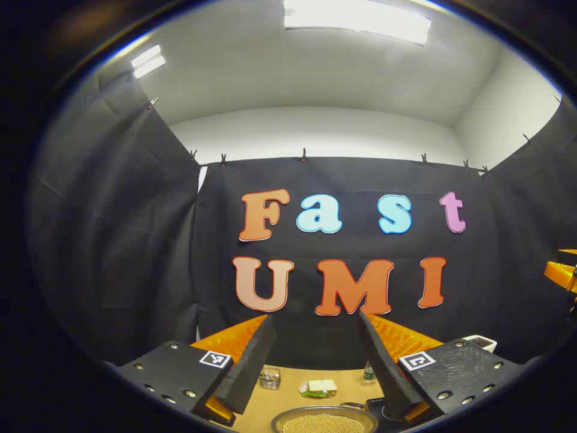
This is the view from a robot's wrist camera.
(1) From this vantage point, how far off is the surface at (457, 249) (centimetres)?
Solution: 58.9 cm
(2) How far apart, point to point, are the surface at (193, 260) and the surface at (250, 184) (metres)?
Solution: 0.573 m
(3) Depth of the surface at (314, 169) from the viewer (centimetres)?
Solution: 104.8 cm
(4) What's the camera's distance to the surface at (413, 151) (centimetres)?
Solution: 158.5 cm
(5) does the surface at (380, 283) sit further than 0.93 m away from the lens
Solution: no
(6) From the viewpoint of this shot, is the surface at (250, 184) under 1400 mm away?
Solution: yes
